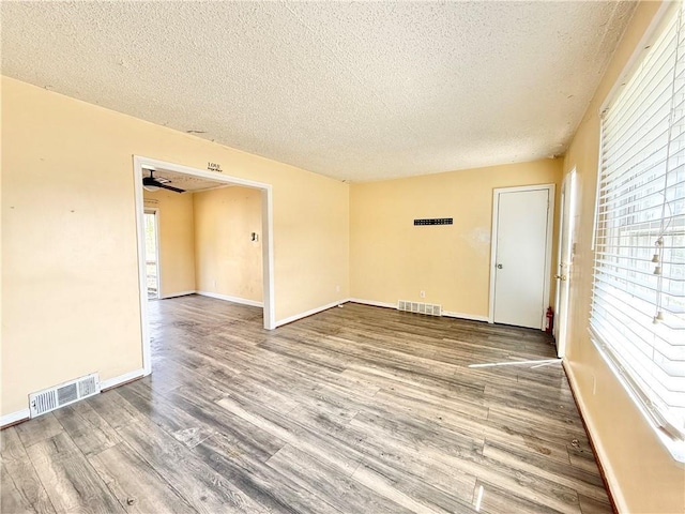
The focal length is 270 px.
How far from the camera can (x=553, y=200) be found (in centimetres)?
395

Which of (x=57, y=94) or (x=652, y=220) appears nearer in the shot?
(x=652, y=220)

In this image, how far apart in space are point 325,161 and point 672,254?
3762mm

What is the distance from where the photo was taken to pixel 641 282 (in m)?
1.25

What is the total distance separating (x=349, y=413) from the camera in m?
2.20

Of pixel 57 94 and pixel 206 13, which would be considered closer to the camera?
pixel 206 13

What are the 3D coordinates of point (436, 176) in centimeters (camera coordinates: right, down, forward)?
(167, -144, 486)

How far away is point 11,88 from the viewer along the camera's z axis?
2.00 metres

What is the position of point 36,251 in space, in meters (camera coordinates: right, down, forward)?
(-2.41, -0.05, 2.15)

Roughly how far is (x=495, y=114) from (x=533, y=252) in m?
2.50

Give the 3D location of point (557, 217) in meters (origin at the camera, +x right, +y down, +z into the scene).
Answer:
(3.08, -0.56, 3.92)

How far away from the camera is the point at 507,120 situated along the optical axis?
2.66 meters

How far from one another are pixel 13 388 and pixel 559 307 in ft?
17.7

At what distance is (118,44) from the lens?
5.38 feet

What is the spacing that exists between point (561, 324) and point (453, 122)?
262cm

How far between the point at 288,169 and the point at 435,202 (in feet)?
8.57

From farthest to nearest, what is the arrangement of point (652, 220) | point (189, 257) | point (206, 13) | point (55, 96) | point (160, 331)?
point (189, 257) > point (160, 331) > point (55, 96) > point (206, 13) > point (652, 220)

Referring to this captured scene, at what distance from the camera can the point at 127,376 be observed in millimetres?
2686

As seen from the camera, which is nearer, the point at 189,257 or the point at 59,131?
the point at 59,131

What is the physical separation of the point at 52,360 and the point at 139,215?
4.59 ft

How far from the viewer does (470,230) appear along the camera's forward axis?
4.57 metres

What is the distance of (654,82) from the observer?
1.22 metres

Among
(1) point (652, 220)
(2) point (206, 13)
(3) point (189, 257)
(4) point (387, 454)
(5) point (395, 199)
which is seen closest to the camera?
(1) point (652, 220)
